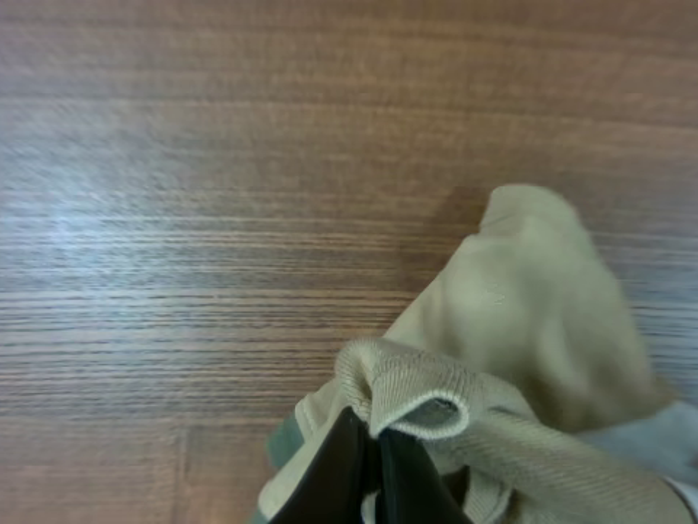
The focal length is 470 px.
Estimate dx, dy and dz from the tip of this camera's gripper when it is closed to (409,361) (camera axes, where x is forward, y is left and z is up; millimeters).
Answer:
(10, -8, 12)

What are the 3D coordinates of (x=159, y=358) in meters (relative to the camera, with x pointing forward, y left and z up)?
(0.166, 0.065, -0.033)

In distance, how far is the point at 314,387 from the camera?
0.541ft

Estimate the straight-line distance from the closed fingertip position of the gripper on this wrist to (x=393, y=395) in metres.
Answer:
0.008

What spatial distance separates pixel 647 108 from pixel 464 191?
7.6cm

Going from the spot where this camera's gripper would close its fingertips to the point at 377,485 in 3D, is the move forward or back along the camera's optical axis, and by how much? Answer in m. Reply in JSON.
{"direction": "back", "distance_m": 0.020}

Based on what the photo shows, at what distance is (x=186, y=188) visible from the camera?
6.62 inches

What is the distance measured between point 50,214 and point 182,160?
0.160 feet

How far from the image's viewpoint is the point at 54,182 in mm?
169

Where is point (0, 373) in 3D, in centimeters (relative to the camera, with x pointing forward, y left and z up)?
(16.6, 11.8, -3.8)

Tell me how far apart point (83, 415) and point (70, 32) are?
133 mm

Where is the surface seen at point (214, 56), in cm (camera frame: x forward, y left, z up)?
(17.0, 4.8, 7.3)

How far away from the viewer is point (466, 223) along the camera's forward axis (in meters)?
0.167

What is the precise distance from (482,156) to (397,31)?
2.15 inches

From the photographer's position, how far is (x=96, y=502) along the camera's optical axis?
0.164 meters

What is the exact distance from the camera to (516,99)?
0.168 meters

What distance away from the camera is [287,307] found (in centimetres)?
16.6

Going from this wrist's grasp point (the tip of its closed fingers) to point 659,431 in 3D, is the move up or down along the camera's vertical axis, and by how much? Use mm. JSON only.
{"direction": "down", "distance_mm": 24}

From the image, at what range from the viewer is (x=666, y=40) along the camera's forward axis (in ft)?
0.552

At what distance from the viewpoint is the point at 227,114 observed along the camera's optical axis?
16.9cm

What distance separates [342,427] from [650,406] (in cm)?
12.8
